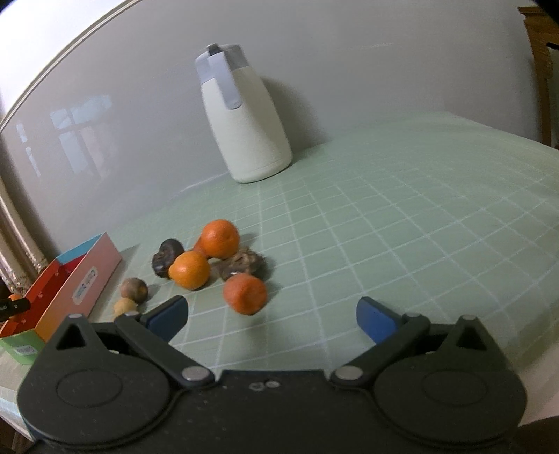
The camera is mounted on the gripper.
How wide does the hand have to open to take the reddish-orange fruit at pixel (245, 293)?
3.5 centimeters
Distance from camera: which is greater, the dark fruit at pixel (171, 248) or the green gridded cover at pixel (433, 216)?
The dark fruit
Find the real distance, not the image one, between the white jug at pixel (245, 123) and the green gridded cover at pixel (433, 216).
33.9 centimeters
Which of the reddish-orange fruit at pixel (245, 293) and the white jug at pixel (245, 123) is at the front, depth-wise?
The reddish-orange fruit
